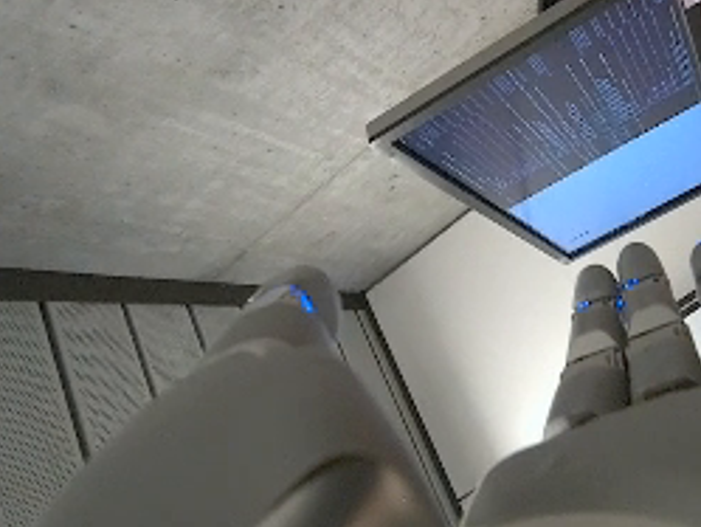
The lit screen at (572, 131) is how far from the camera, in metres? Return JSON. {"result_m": 0.76}
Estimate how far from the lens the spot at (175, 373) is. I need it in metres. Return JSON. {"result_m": 1.93}
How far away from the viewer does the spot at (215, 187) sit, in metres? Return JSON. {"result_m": 1.80}
